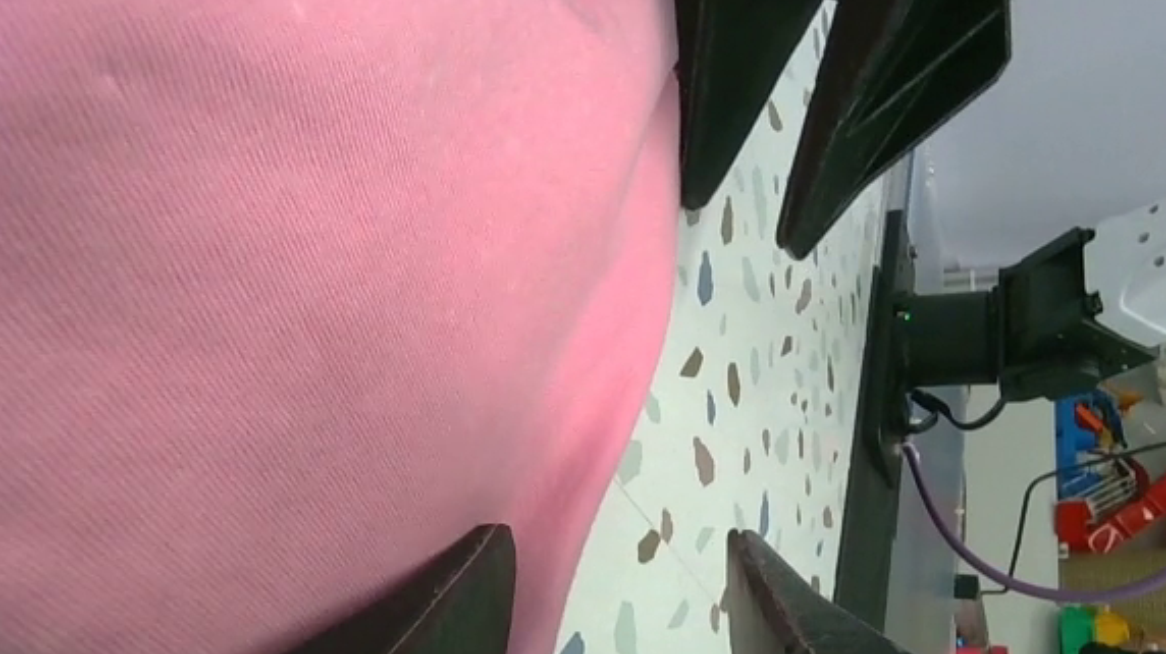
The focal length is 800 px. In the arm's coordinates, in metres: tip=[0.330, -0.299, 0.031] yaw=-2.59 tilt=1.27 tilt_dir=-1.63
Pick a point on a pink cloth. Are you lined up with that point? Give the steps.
Pink cloth: at (335, 170)
Spot straight below the gripper: (531, 535)
Offset right in the image ≈ -0.061 m
Offset up in the image ≈ 0.052 m
Image right, in the arm's axes = (cos(yaw), sin(yaw)) = (cos(-2.59), sin(-2.59)) = (-0.852, -0.524)
Image up, in the arm's axes = (-sin(yaw), cos(yaw)) = (0.524, -0.852)
Move = offset right × image right + offset up × image up = -0.061 × (-0.852, -0.524) + 0.052 × (0.524, -0.852) = (0.079, -0.012) m
Target = tip + move = (0.330, -0.299) + (0.079, -0.012) = (0.409, -0.311) m
Distance to move = √(0.079² + (-0.012)²) = 0.080 m
Lined up (within 0.02 m)? 0.080 ≥ 0.02, so no
